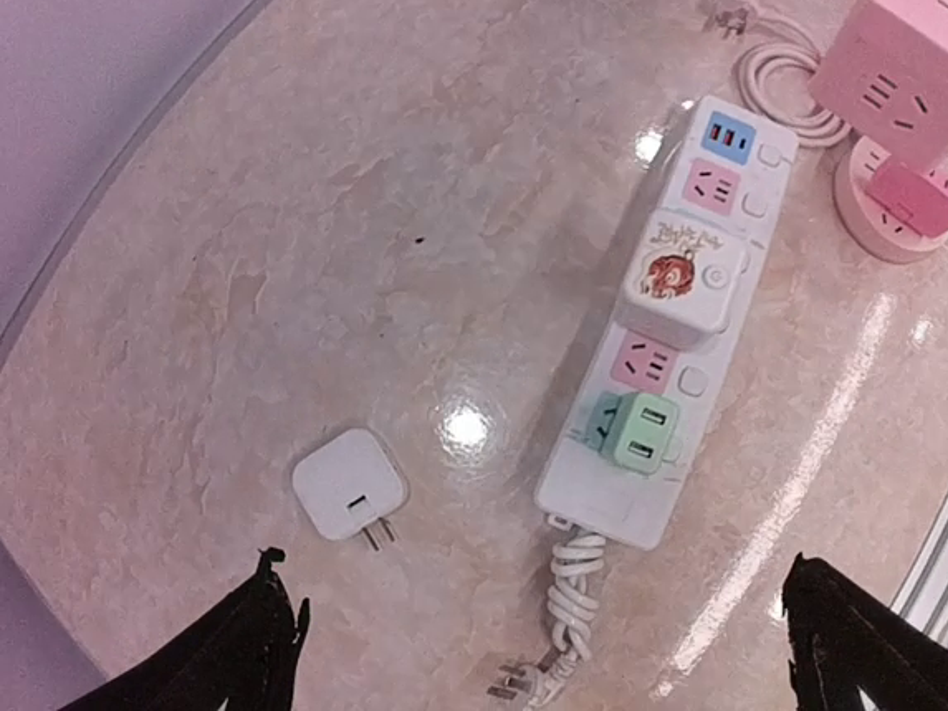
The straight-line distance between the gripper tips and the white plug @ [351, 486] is 10.9 in.
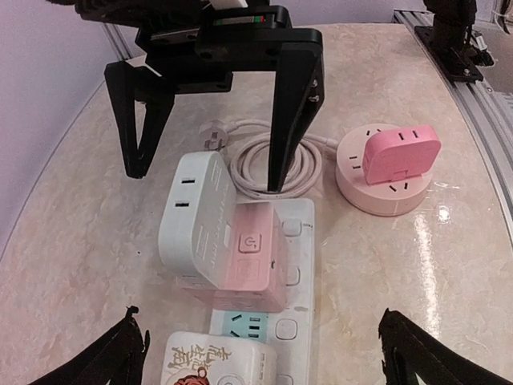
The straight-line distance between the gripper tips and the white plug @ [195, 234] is 1.9 in.
